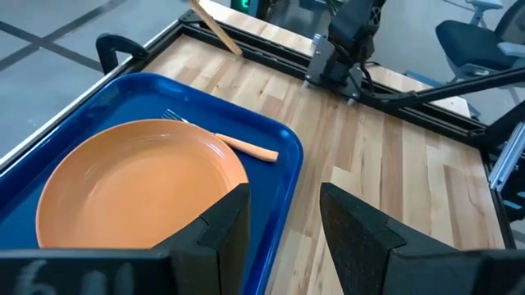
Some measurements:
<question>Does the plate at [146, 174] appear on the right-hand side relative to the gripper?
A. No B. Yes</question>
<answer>A</answer>
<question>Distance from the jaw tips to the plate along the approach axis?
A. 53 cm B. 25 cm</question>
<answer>B</answer>
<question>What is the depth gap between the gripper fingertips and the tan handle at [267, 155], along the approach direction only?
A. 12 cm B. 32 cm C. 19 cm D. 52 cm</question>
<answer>B</answer>
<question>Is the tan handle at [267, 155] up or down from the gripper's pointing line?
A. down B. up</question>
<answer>A</answer>
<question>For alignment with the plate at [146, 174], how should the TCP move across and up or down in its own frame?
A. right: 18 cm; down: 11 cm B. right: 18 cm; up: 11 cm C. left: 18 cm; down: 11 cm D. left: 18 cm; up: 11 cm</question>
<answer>C</answer>
